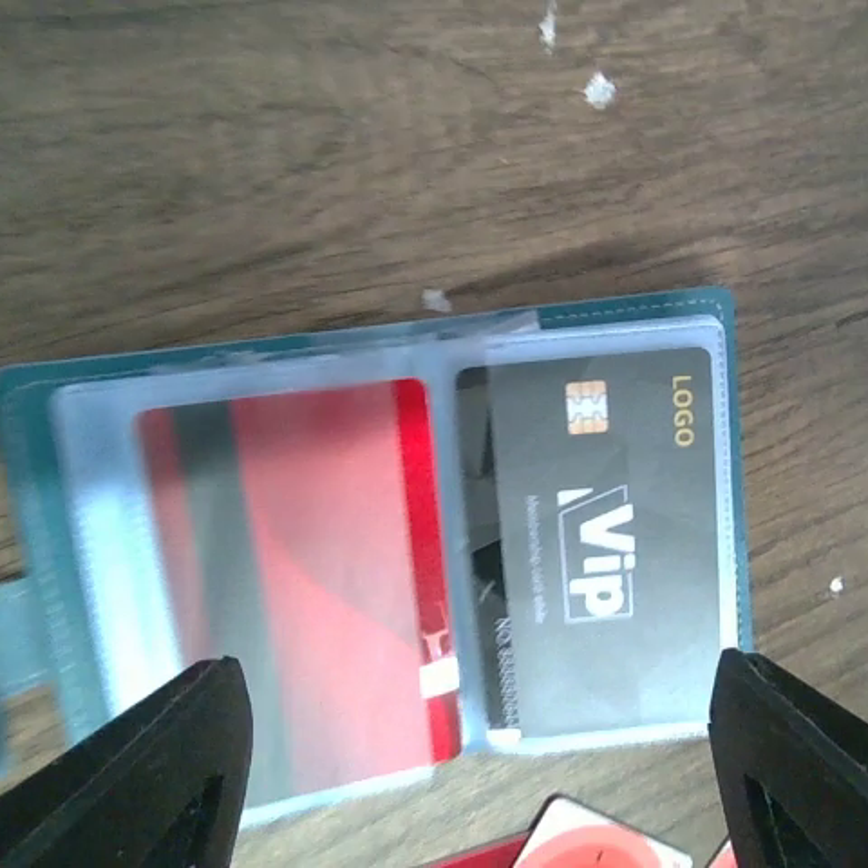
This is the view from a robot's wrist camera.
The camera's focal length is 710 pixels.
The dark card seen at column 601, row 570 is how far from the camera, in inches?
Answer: 6.1 in
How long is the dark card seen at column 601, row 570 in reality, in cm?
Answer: 8.4 cm
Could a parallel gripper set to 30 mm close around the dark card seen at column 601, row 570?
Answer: No
